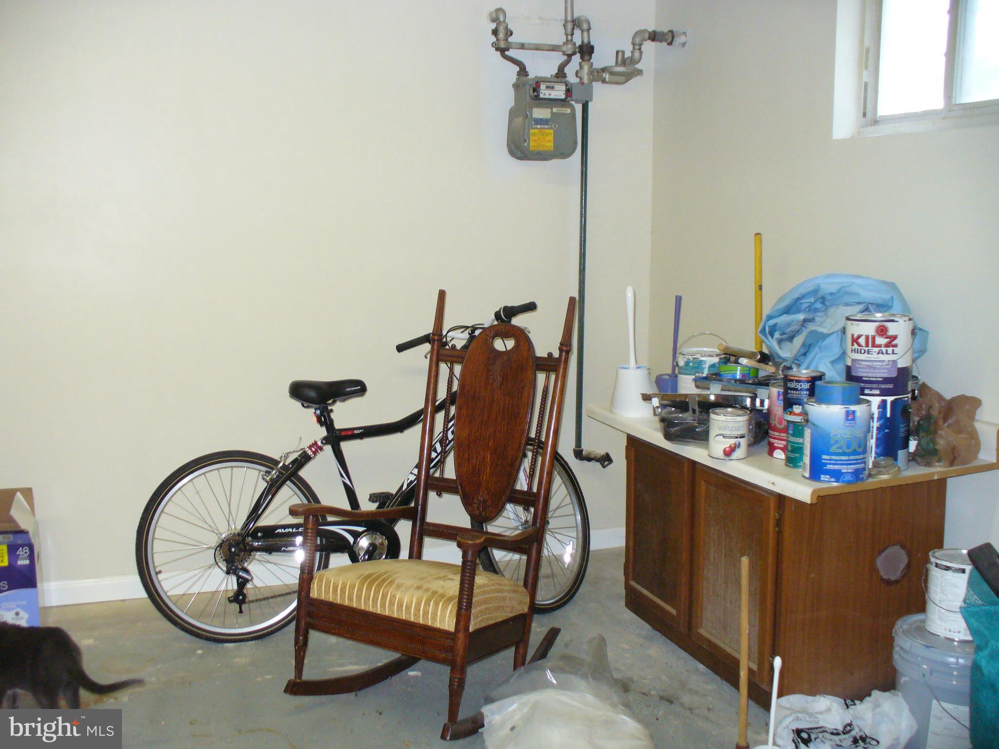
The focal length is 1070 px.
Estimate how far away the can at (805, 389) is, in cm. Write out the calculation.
Opposite edges: (802, 370), (802, 407)
Real size ≈ 10.1 cm
Size in pixels = 407 − 370 = 37 px
Depth = focal length × real size / size in pixels = 1070 × 10.1 / 37 = 292.1 cm
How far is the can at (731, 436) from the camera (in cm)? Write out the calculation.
Opposite edges: (729, 407), (729, 460)
Real size ≈ 14.8 cm
Size in pixels = 460 − 407 = 53 px
Depth = focal length × real size / size in pixels = 1070 × 14.8 / 53 = 298.8 cm
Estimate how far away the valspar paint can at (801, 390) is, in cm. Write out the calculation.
Opposite edges: (801, 370), (801, 407)
Real size ≈ 10.2 cm
Size in pixels = 407 − 370 = 37 px
Depth = focal length × real size / size in pixels = 1070 × 10.2 / 37 = 295.0 cm
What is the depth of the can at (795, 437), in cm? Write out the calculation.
Opposite edges: (795, 405), (795, 468)
Real size ≈ 17.1 cm
Size in pixels = 468 − 405 = 63 px
Depth = focal length × real size / size in pixels = 1070 × 17.1 / 63 = 290.4 cm
